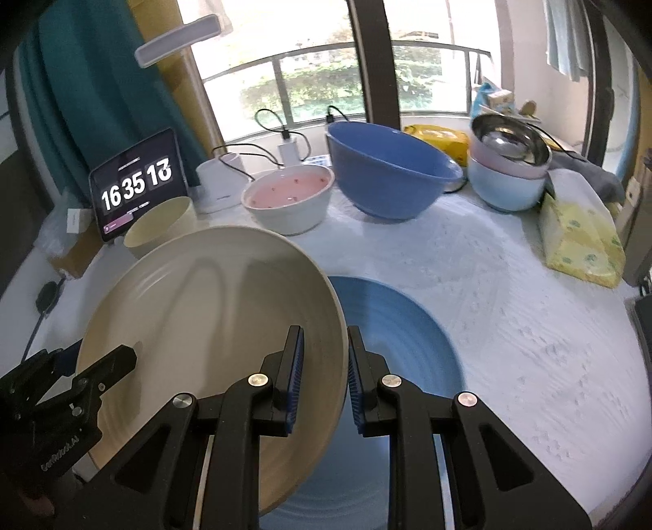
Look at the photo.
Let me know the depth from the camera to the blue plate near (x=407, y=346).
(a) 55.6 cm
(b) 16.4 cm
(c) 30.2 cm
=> b
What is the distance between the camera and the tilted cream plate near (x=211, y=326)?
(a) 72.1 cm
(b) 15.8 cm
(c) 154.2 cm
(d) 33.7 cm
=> b
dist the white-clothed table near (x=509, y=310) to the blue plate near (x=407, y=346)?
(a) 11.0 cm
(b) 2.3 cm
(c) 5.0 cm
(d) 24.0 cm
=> a
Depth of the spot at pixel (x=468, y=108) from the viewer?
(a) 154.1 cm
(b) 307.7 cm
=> a
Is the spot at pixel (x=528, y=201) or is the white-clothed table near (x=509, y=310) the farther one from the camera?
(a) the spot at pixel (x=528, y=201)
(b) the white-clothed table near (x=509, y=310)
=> a
